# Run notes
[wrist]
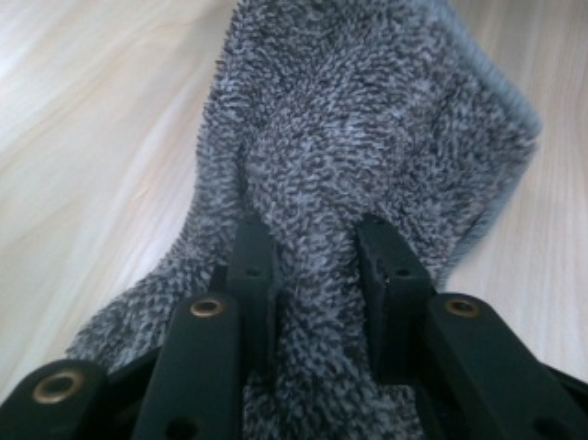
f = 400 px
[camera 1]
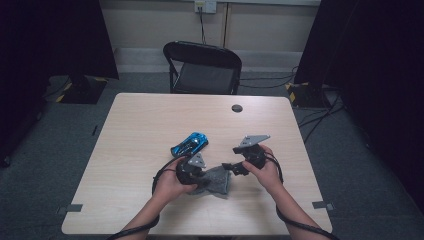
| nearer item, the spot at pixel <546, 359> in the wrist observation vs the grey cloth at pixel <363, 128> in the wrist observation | grey cloth at pixel <363, 128> in the wrist observation |
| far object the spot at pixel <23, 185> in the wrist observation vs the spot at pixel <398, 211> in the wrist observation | spot at pixel <23, 185> in the wrist observation |
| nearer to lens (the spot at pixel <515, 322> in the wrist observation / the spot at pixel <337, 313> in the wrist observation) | spot at pixel <337, 313> in the wrist observation |
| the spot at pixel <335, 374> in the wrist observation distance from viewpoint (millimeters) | 78 |
